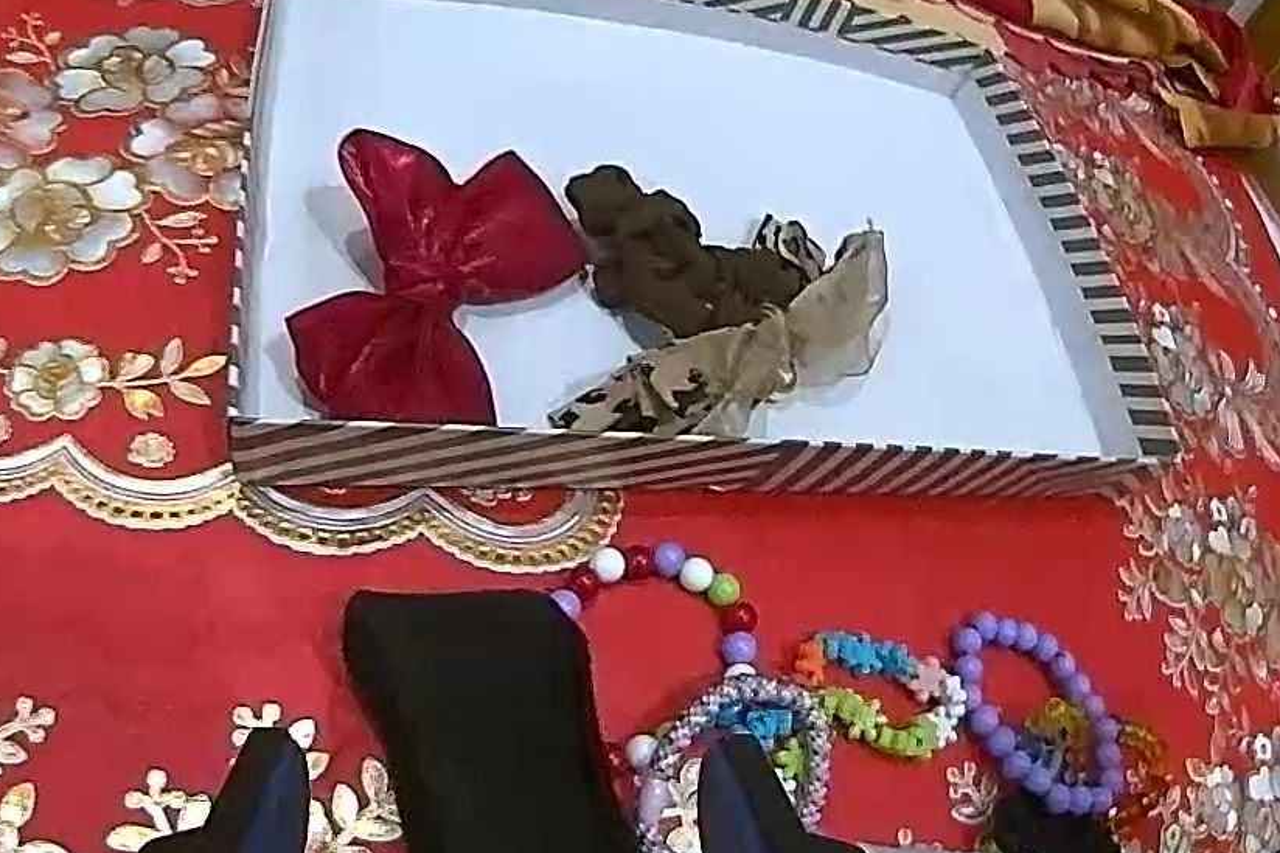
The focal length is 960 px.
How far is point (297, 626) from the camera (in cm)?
24.3
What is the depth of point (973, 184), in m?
0.376
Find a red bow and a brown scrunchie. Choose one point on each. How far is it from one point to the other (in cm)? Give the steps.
Red bow: pixel (395, 353), depth: about 26.0 cm
Brown scrunchie: pixel (653, 269), depth: about 28.6 cm
Difference across the image: about 8.3 cm
Depth difference = 28.6 - 26.0 = 2.6 cm
Straight-line distance = sqrt(difference across the image^2 + depth difference^2) = sqrt(8.3^2 + 2.6^2) = 8.7 cm
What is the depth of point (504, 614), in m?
0.224
